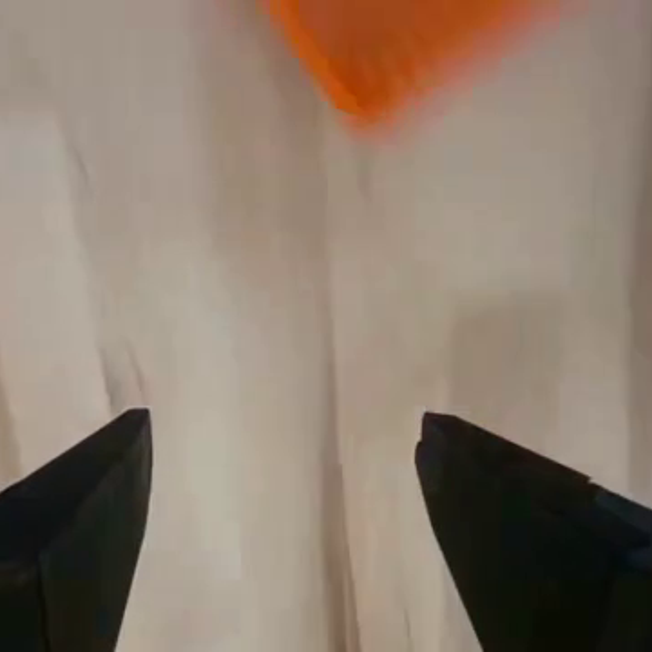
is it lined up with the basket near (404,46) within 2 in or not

No

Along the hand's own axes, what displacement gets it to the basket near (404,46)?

1.8 in to the right, 3.0 in up and 4.9 in forward

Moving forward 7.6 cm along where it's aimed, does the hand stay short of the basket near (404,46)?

Yes

